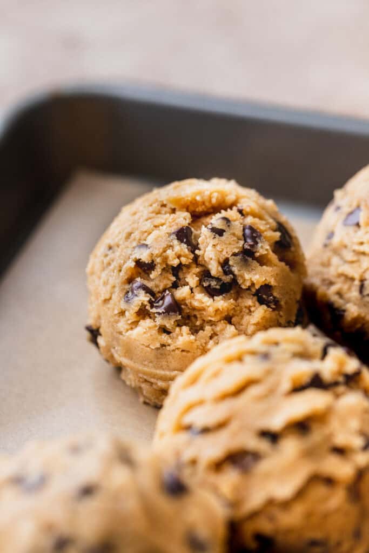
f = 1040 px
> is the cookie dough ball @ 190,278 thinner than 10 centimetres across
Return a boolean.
true
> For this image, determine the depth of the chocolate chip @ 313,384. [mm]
199 millimetres
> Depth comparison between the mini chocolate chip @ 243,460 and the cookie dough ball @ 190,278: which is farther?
the cookie dough ball
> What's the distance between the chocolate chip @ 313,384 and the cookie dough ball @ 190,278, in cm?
5.3 centimetres
